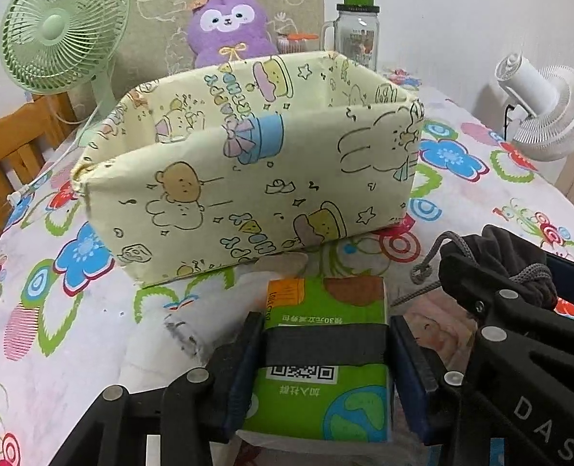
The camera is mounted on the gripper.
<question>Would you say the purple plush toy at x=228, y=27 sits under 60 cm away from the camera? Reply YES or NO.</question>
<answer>YES</answer>
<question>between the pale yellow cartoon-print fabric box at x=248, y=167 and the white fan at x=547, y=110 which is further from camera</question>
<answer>the white fan</answer>
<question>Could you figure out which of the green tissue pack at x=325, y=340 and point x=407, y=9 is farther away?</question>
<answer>point x=407, y=9</answer>
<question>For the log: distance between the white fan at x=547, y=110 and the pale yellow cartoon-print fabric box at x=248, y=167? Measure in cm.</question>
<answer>approximately 74.1 cm</answer>
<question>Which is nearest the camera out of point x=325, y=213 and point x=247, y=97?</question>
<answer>point x=325, y=213</answer>
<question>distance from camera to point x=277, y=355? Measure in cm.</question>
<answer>approximately 9.6 cm</answer>
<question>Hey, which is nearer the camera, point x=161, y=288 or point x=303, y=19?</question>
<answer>point x=161, y=288</answer>
